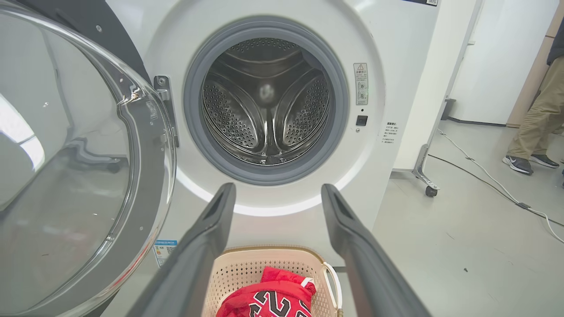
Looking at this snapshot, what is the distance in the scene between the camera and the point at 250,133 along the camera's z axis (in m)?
0.688

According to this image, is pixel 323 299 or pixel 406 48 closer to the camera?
pixel 406 48

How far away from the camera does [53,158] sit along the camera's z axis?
0.189m

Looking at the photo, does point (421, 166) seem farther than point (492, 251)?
Yes

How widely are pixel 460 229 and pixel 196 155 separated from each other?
947 mm

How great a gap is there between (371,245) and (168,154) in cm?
26.8

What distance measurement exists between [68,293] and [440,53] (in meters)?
1.169

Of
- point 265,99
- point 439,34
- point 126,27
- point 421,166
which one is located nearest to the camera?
point 126,27

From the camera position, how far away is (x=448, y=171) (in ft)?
3.972

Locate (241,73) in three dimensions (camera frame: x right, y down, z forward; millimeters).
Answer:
(-109, -232, 599)

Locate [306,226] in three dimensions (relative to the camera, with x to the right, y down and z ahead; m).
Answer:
(0.059, 0.160, 0.485)

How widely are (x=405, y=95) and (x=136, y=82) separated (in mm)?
398

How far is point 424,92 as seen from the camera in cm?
89.4

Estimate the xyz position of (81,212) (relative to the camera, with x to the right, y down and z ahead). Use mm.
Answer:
(-210, 59, 219)

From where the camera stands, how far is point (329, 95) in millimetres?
396

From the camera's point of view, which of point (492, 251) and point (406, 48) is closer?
point (406, 48)

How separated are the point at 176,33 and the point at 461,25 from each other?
997 mm

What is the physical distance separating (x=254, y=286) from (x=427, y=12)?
559 mm

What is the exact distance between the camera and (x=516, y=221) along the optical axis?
823 millimetres

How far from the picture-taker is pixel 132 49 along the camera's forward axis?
0.271m

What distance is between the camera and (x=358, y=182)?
442 mm

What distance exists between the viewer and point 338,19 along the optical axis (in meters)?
0.324

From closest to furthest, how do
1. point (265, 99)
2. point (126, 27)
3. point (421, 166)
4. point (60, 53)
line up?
point (60, 53), point (126, 27), point (265, 99), point (421, 166)
